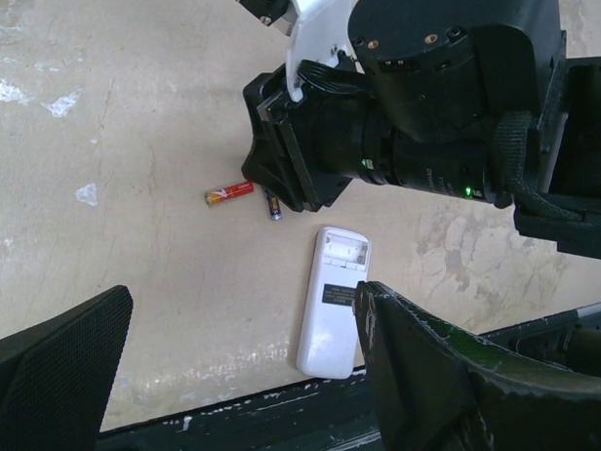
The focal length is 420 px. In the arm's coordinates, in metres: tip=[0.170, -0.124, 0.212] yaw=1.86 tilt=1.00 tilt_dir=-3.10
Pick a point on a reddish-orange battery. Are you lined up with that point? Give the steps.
Reddish-orange battery: pixel (228, 192)
Spot straight below the gripper: (166, 277)
Offset right in the picture ≈ 0.048 m
Offset up in the picture ≈ 0.072 m
Picture right, in the arm's axes = (cos(yaw), sin(yaw)) = (cos(1.86), sin(1.86)) = (-0.285, 0.958)
Picture up, in the arm's axes = (-sin(yaw), cos(yaw)) = (-0.958, -0.285)
Move = offset right × picture right + offset up × picture up = 0.048 × (-0.285, 0.958) + 0.072 × (-0.958, -0.285) = (-0.083, 0.025) m
New position = tip + move = (0.170, -0.124) + (-0.083, 0.025) = (0.087, -0.099) m
Length of the move = √((-0.083)² + 0.025²) = 0.087 m
Lined up (within 0.02 m)? 0.087 ≥ 0.02, so no
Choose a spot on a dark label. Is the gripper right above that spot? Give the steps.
Dark label: pixel (338, 295)
Spot straight below the gripper: (166, 277)
Offset right in the picture ≈ 0.150 m
Offset up in the picture ≈ -0.015 m
Picture right, in the arm's axes = (cos(yaw), sin(yaw)) = (cos(1.86), sin(1.86)) = (-0.285, 0.958)
Picture up, in the arm's axes = (-sin(yaw), cos(yaw)) = (-0.958, -0.285)
Move = offset right × picture right + offset up × picture up = 0.150 × (-0.285, 0.958) + (-0.015) × (-0.958, -0.285) = (-0.028, 0.148) m
New position = tip + move = (0.170, -0.124) + (-0.028, 0.148) = (0.142, 0.024) m
Length of the move = √((-0.028)² + 0.148²) = 0.151 m
Lined up (within 0.02 m)? 0.151 ≥ 0.02, so no
